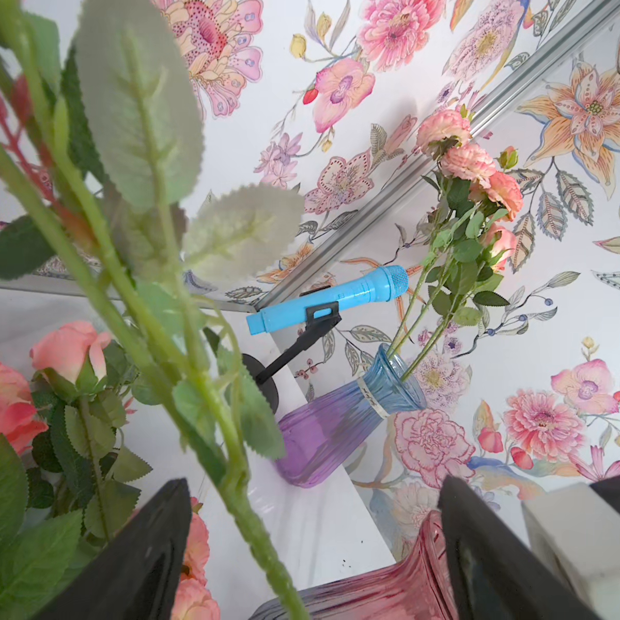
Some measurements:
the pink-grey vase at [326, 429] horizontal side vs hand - right
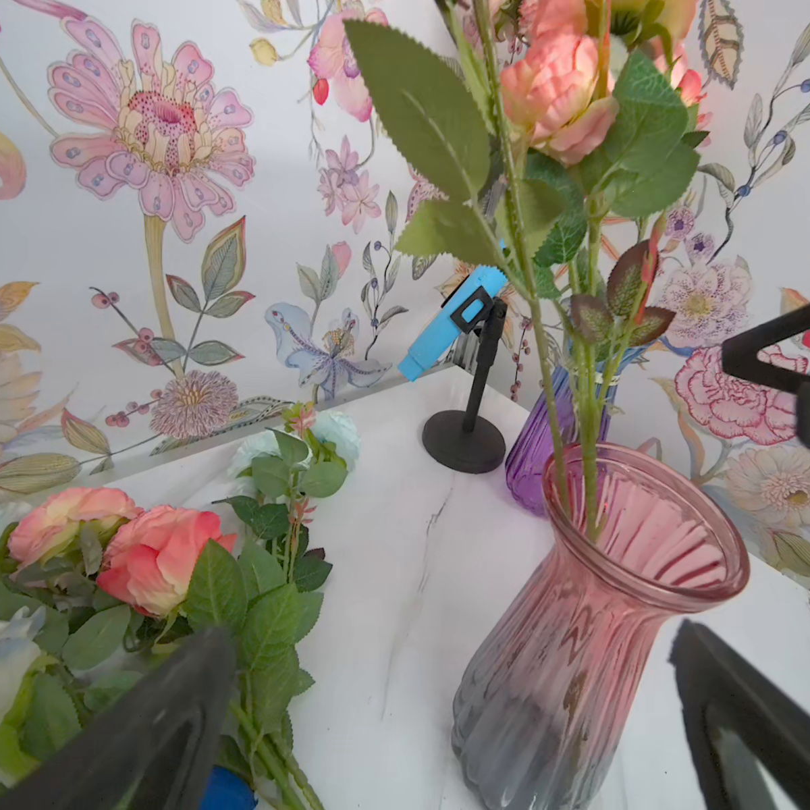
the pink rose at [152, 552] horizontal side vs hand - left
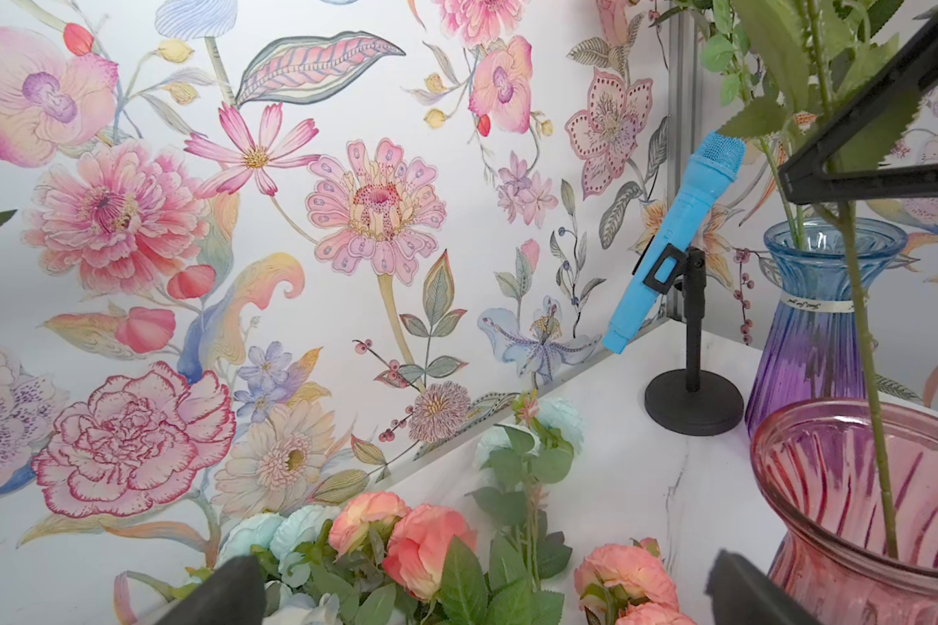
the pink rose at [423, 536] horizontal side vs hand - left
